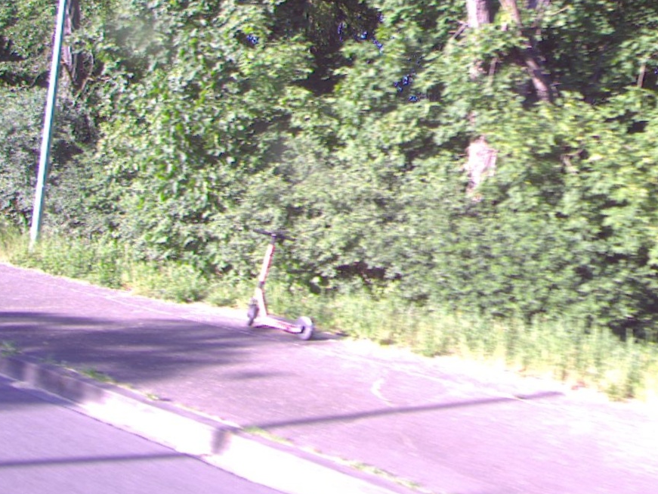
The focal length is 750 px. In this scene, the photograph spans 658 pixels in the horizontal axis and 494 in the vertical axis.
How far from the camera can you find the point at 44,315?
964 cm

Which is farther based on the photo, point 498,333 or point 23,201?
point 23,201

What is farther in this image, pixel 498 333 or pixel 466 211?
pixel 466 211

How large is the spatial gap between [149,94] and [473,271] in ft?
29.1

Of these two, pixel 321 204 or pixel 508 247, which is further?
pixel 321 204

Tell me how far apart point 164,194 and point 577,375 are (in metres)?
7.59

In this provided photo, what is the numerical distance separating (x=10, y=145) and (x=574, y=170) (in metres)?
12.2

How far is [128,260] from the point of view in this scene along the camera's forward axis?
1373 centimetres

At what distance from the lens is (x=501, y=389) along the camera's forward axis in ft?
23.4

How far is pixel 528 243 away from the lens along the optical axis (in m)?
8.74

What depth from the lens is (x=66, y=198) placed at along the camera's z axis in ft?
52.6

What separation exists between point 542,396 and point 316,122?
262 inches

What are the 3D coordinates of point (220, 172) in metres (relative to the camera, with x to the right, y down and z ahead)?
(-1.59, -1.07, 11.82)

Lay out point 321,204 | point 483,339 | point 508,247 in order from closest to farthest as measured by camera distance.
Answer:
point 483,339 → point 508,247 → point 321,204

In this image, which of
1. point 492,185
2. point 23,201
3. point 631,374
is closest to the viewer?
point 631,374

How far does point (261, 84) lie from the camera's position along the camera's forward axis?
12.7 m

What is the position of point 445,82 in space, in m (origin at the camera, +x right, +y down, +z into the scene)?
(1.66, -2.24, 10.45)

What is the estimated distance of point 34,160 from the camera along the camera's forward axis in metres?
16.7

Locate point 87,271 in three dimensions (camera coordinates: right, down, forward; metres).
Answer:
(-3.82, 0.39, 13.01)

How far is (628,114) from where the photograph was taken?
1125 centimetres

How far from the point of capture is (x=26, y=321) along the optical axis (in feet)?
29.8

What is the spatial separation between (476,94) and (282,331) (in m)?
3.99

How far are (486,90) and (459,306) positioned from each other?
3133mm
